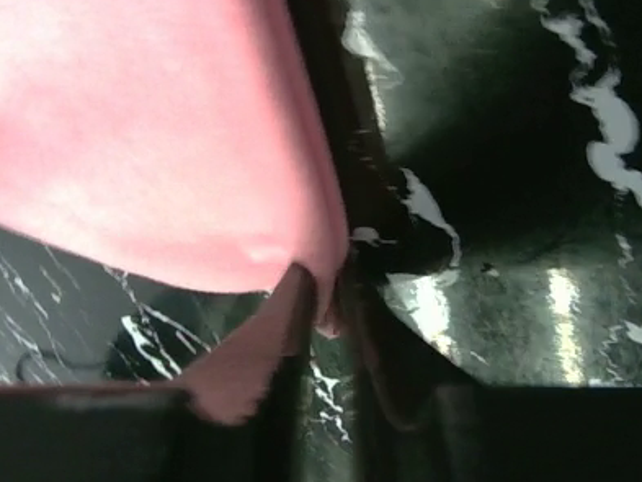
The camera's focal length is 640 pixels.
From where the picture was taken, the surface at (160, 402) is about 41 millimeters away.
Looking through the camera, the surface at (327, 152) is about 120 millimeters away.
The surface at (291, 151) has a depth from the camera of 114 millimeters.
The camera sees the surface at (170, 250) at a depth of 157 millimeters.
